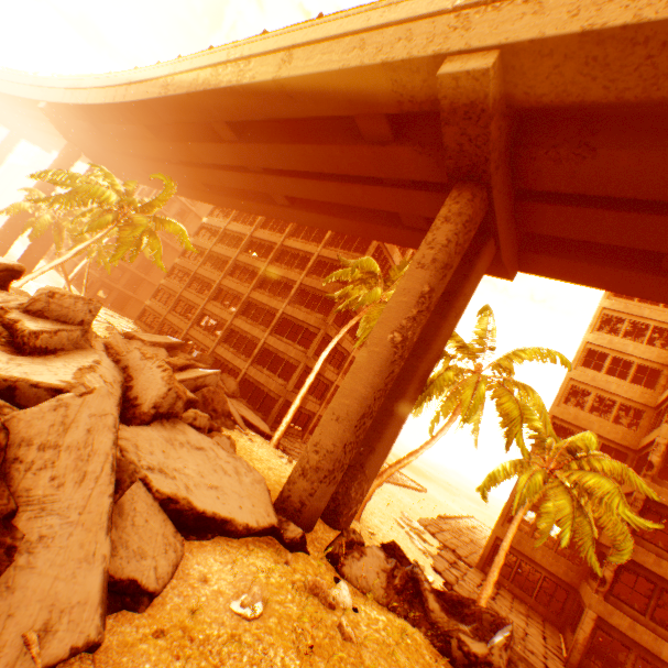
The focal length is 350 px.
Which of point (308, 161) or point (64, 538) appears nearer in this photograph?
point (64, 538)

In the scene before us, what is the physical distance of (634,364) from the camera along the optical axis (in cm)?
2397

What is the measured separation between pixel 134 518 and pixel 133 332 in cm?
1849

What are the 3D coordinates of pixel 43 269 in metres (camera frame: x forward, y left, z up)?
(23.57, 19.65, 4.40)

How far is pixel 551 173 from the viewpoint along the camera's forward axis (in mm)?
12629

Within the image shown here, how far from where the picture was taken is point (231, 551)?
780 centimetres

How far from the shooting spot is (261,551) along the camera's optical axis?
853 cm

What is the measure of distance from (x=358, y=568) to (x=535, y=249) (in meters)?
15.8

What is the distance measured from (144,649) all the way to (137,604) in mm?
707

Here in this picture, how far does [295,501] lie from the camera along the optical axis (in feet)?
36.2

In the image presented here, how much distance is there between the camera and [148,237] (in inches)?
928

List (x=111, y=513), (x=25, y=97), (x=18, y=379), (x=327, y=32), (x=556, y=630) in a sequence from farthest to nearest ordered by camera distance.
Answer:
(x=25, y=97)
(x=556, y=630)
(x=327, y=32)
(x=18, y=379)
(x=111, y=513)

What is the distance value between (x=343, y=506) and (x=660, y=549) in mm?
15571

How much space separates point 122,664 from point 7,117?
238 feet

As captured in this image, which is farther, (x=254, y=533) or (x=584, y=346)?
(x=584, y=346)

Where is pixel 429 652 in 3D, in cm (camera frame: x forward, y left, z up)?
(793, -214, -711)

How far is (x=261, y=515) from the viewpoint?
31.1 ft

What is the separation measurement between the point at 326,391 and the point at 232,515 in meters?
22.3

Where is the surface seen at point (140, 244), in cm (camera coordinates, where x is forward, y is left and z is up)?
(2404, 1332, 614)

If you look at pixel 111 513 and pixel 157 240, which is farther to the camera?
pixel 157 240

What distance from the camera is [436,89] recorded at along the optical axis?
1203 centimetres

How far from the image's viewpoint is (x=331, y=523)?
1319 cm

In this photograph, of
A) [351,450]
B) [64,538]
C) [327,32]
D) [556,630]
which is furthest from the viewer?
[556,630]
